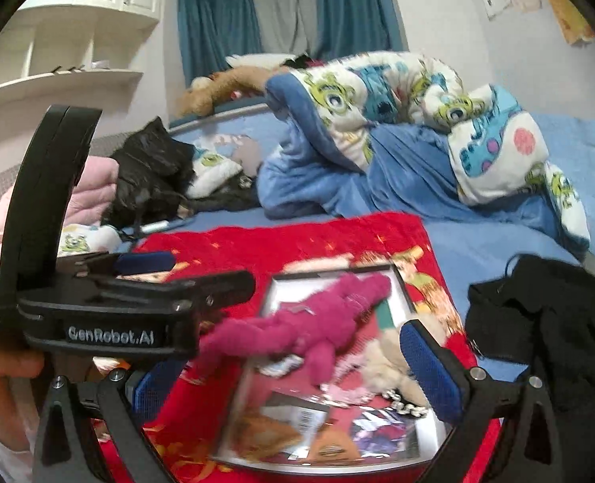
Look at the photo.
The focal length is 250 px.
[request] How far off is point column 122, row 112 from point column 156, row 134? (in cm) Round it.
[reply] 62
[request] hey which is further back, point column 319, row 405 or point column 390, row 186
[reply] point column 390, row 186
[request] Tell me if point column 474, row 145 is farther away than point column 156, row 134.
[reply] nope
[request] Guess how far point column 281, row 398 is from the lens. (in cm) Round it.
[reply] 22
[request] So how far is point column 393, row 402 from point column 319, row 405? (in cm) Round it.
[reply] 8
